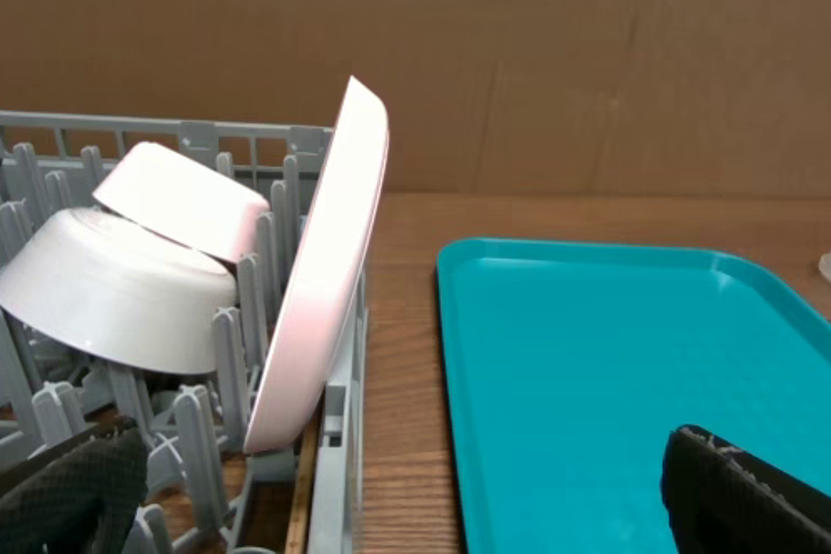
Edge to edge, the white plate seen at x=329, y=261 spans 0.022m.
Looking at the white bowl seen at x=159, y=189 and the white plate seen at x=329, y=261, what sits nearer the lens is the white plate.
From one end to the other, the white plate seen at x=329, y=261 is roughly 0.144m.
